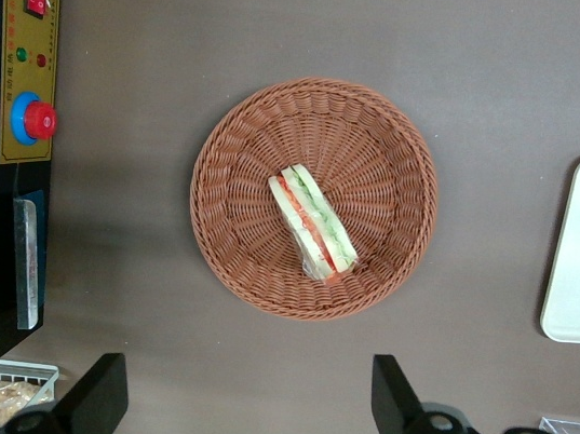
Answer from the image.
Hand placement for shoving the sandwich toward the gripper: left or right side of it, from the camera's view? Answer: right
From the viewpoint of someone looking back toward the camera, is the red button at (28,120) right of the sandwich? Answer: yes
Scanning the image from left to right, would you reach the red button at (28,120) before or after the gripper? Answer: before
